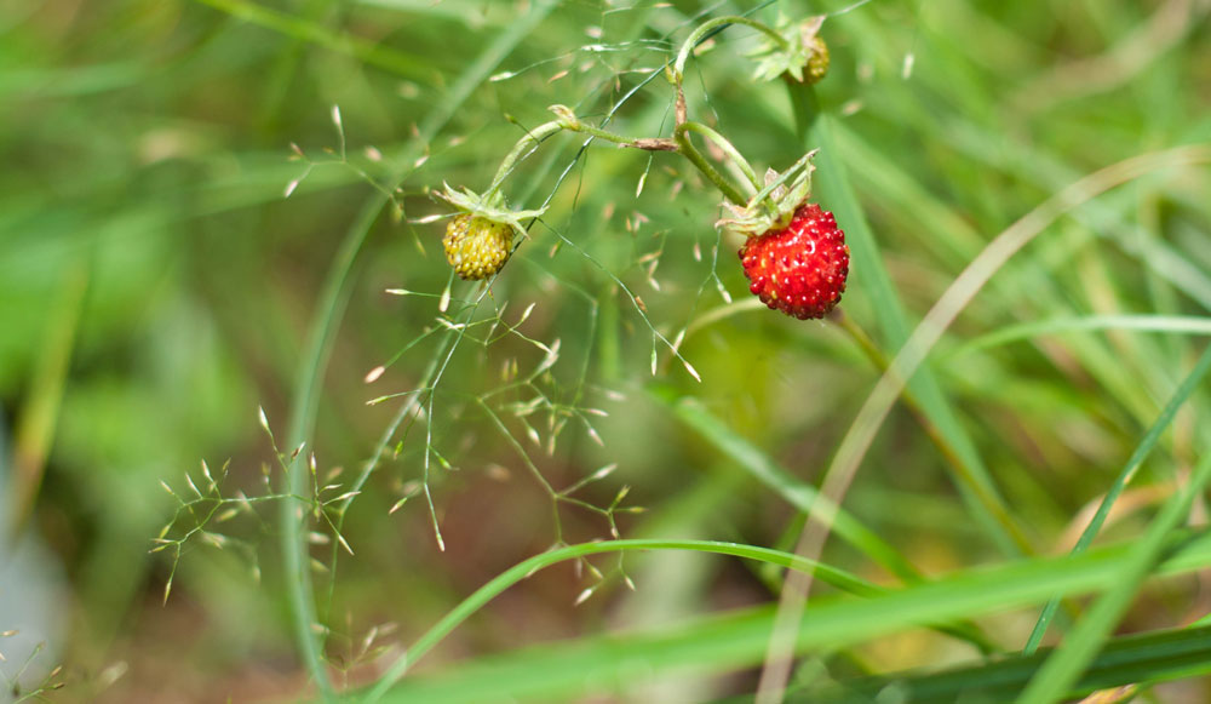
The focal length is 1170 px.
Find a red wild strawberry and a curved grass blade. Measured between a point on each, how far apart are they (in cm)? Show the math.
Red wild strawberry: at (798, 264), depth: about 12.5 cm
Curved grass blade: at (786, 484), depth: about 17.0 cm
Difference across the image: about 2.9 cm
Depth difference = 17.0 - 12.5 = 4.5 cm
Straight-line distance = sqrt(difference across the image^2 + depth difference^2) = sqrt(2.9^2 + 4.5^2) = 5.4 cm
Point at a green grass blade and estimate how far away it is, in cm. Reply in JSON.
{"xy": [896, 326], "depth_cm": 16.1}
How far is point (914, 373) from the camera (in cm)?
16.2
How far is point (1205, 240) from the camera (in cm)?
23.4
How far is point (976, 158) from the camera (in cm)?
22.7
